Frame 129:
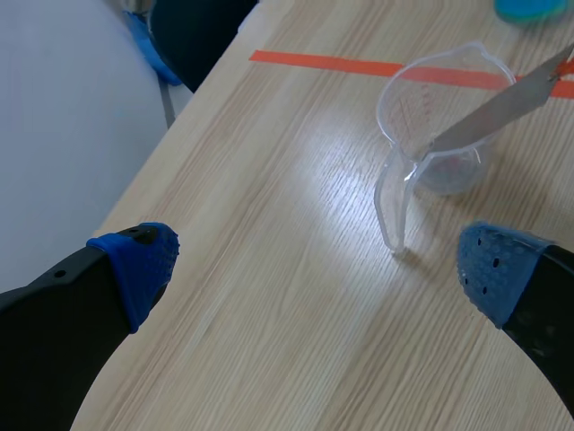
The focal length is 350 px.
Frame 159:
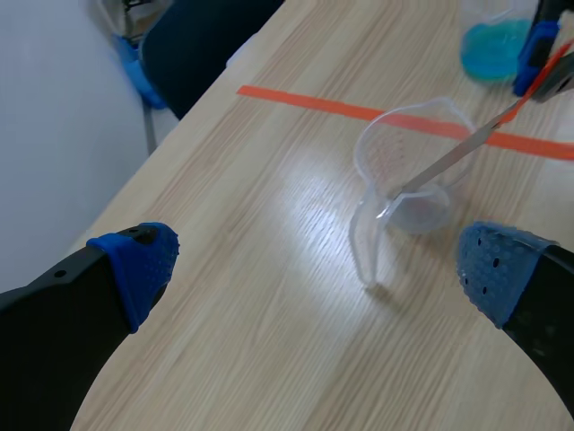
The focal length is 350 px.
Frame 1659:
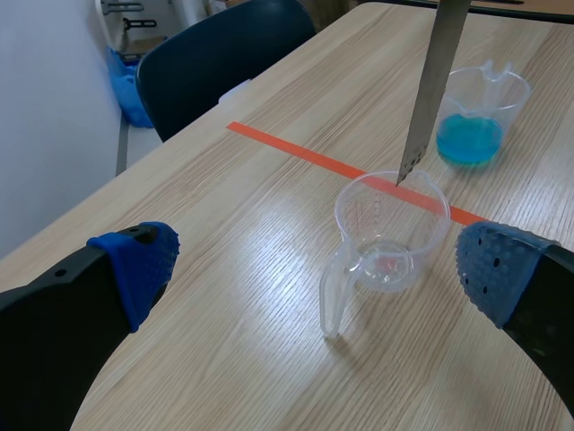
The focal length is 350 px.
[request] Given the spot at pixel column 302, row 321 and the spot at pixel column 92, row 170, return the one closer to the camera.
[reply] The spot at pixel column 302, row 321.
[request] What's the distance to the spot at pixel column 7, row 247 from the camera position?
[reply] 771mm.
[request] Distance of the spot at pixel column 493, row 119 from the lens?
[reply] 386mm.
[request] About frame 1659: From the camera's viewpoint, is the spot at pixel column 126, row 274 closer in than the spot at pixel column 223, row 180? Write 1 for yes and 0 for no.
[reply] 1
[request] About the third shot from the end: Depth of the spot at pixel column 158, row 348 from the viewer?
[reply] 366mm.
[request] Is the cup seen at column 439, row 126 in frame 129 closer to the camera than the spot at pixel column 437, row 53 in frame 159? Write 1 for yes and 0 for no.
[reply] 1
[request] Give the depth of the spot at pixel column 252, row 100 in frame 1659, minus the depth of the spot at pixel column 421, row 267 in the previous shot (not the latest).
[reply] 289mm.
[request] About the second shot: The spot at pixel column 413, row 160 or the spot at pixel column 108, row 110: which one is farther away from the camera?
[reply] The spot at pixel column 108, row 110.
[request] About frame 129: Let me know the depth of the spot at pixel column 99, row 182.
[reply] 962mm.
